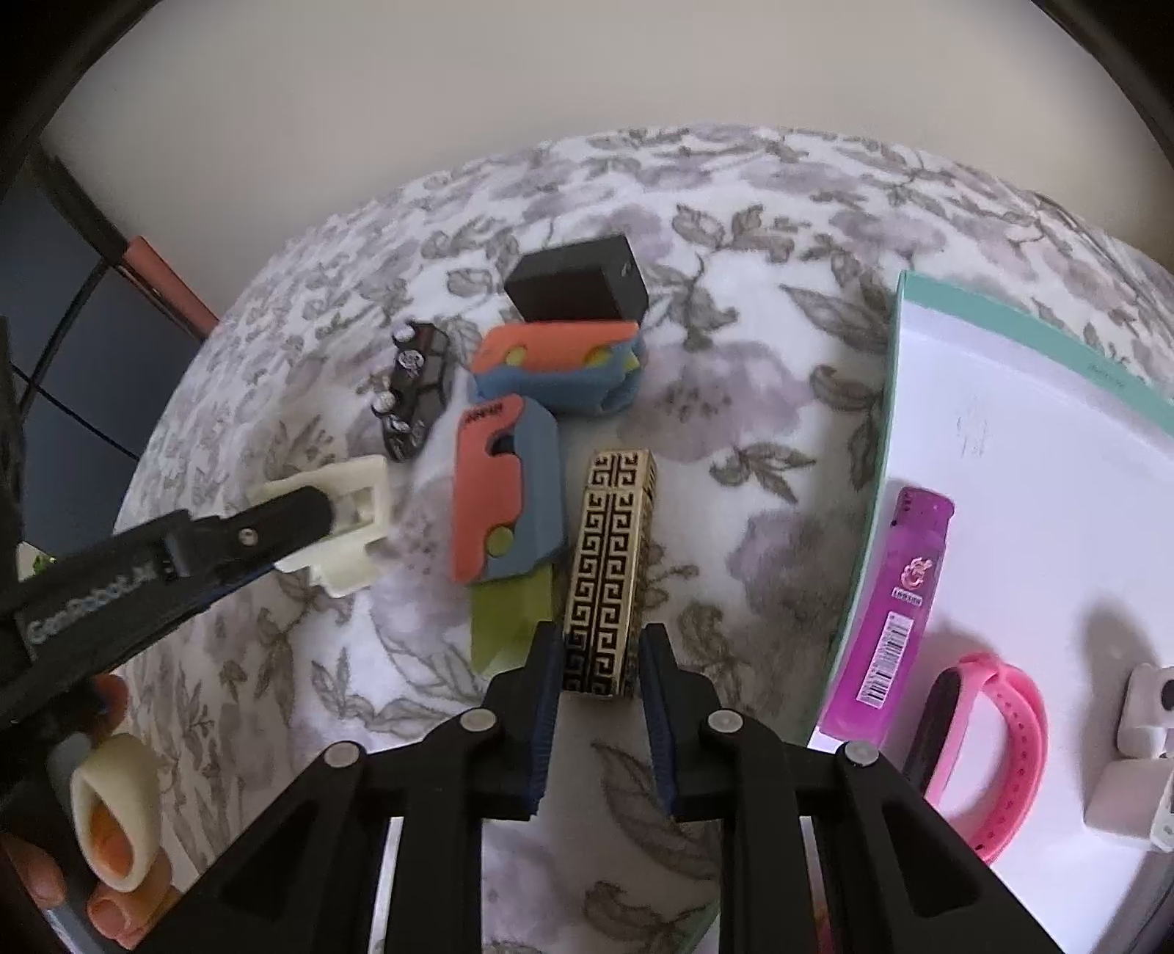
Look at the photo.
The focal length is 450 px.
[request] Which direction, left or right, in the image should the black charger block located at (593,279) be carried to place it onto the black toy car?
[reply] left
[request] Reading the scene left to right like a line of text, which comes first, the black charger block located at (593,279) or the black toy car?
[reply] the black toy car
